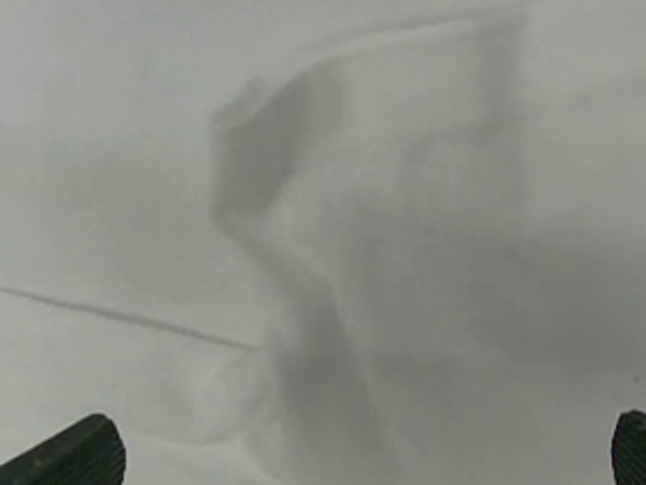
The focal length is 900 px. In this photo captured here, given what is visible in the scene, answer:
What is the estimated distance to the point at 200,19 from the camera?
0.203m

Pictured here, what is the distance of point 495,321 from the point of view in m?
0.197

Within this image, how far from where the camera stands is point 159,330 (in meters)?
0.215

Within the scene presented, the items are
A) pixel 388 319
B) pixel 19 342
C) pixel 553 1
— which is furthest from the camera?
pixel 19 342

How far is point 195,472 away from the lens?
0.218 metres

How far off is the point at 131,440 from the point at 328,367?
2.11 inches

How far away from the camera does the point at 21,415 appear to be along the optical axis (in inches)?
8.95

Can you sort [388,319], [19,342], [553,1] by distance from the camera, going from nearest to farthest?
[553,1] → [388,319] → [19,342]

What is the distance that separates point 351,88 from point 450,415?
0.076 meters

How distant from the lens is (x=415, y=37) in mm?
191

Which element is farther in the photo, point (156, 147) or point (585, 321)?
point (156, 147)

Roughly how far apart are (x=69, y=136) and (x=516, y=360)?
115 mm

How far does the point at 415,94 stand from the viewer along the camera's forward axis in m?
0.193

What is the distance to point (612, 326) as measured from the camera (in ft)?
0.622

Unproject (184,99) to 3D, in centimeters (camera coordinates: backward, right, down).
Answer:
(-20.7, -3.1, -3.2)

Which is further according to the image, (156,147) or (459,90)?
(156,147)

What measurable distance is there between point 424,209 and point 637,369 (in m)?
0.058

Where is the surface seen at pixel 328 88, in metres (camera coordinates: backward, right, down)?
(-0.198, 0.002, -0.033)

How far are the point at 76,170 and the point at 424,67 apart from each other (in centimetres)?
8.6

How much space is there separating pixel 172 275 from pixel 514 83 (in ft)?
0.295

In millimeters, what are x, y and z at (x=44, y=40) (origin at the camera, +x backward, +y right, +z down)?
(-214, -63, -46)

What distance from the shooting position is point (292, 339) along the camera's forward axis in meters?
0.209
